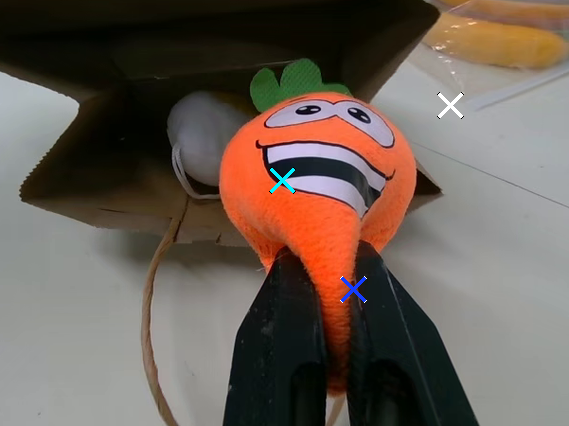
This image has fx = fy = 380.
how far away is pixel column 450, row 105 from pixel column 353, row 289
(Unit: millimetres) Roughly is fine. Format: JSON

{"value_mm": 321}

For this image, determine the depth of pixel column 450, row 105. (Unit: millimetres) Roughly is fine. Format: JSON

{"value_mm": 335}

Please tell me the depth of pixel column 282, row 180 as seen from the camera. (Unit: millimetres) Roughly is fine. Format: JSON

{"value_mm": 86}

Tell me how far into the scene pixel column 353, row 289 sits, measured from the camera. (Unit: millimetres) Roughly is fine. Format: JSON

{"value_mm": 68}

